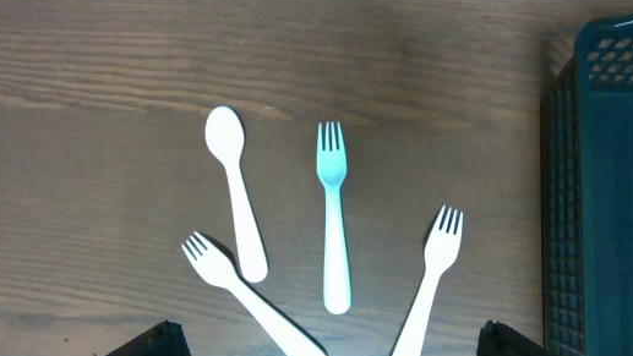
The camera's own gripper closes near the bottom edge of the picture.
Along where the gripper points, the separation between its tips and the teal fork @ (331,148) is 25.9 centimeters.
Relative to the gripper, the white spoon @ (224,137) is on the left.
Only counting the approach direction, the white fork @ (442,245) is forward of the fingertip plane by 20.7 centimeters.
The arm's lateral step to align the jaws with the white fork @ (442,245) is 9.4 centimeters to the right.
The sideways correction needed to align the end effector with the teal fork @ (331,148) is 0.3 centimeters to the right.
